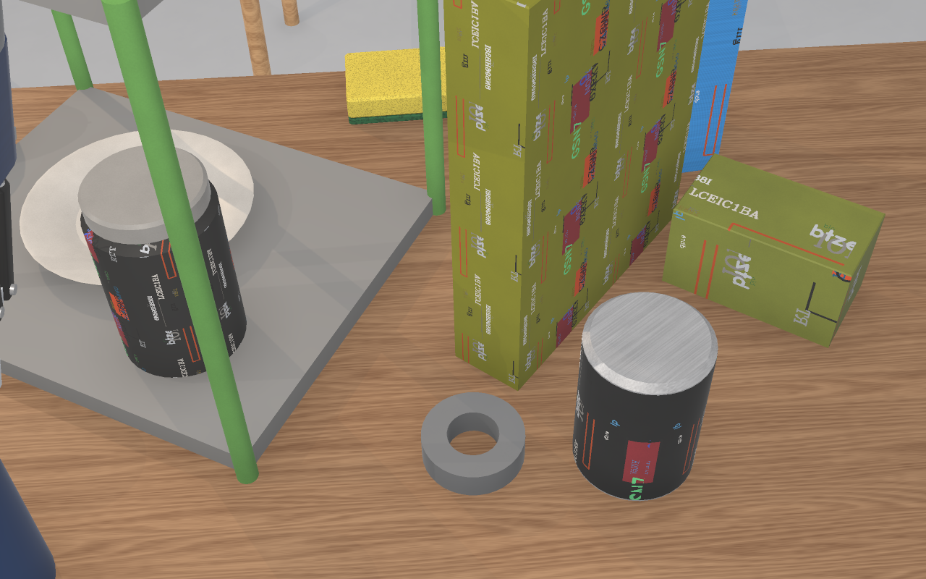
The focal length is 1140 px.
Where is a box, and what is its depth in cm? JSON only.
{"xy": [770, 247], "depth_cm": 72.8}
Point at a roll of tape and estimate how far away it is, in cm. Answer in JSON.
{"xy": [478, 467], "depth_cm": 67.5}
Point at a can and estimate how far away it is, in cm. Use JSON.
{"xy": [642, 394], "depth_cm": 60.2}
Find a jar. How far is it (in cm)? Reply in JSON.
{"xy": [150, 263], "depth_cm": 64.7}
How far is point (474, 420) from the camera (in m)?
0.709
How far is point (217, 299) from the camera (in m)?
0.695
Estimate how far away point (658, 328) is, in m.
0.627
